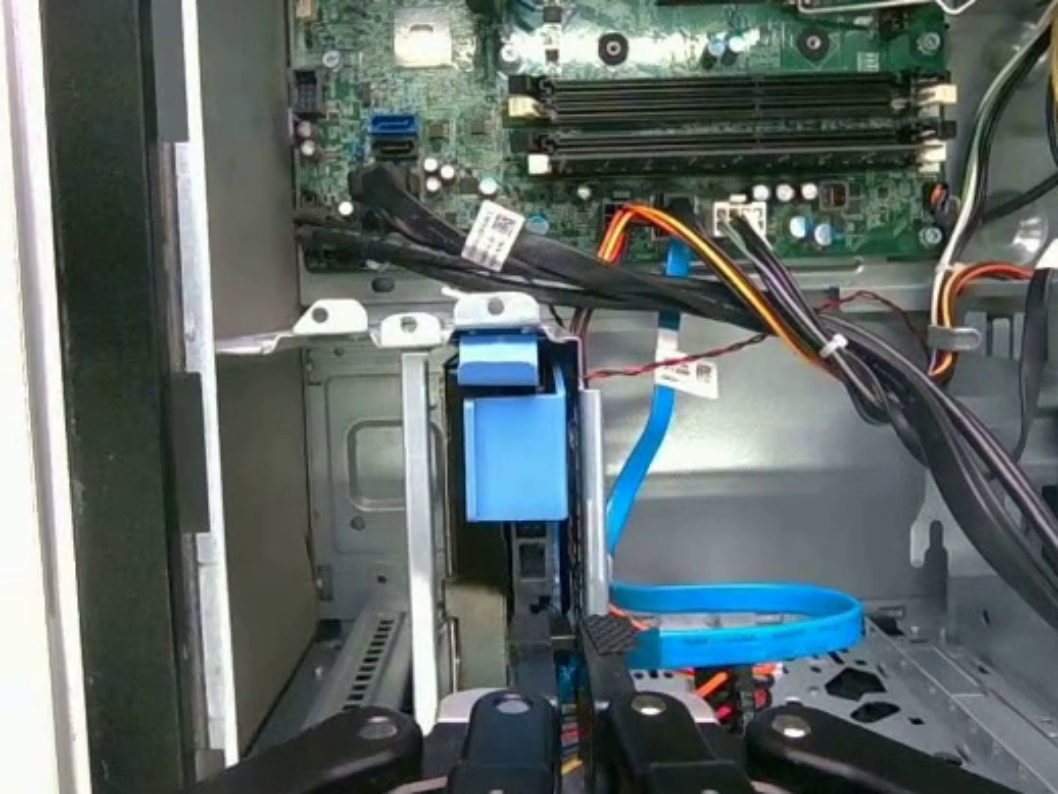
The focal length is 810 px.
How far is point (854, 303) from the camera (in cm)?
31.4
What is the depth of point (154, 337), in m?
0.151
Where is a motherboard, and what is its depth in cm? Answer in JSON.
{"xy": [556, 31], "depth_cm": 30.2}
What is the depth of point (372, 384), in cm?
32.1
